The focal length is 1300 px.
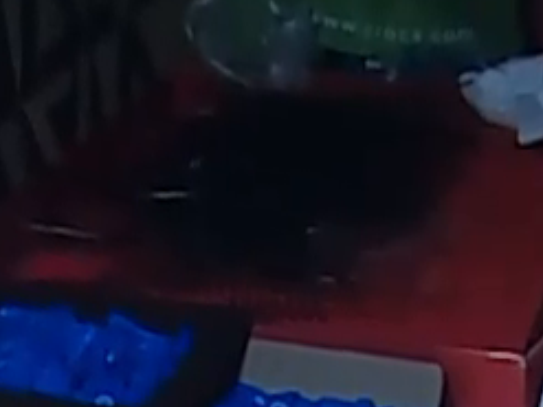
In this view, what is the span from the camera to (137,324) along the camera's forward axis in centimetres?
65.9

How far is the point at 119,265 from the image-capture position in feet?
2.55

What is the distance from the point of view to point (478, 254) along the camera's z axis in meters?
0.78

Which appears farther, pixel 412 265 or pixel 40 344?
pixel 412 265

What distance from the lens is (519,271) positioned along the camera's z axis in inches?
30.52

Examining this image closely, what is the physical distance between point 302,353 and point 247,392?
0.04 m

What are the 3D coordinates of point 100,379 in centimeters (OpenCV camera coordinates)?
(-8.1, 8.4, 62.2)

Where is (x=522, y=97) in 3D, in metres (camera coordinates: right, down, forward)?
(0.175, -0.074, 0.899)

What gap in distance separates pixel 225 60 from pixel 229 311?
0.868 feet

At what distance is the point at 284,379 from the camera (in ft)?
2.14

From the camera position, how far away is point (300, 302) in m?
0.74

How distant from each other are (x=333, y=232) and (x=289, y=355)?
0.462 feet

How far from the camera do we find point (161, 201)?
0.81 meters

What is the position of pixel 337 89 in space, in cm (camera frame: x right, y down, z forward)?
(5.0, -8.6, 98.1)

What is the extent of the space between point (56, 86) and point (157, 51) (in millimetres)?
107

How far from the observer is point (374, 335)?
739 millimetres

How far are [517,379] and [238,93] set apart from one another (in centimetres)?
40.2

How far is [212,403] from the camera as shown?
62.4 centimetres

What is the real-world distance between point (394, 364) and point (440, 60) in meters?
0.40

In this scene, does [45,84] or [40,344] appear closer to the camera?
[40,344]
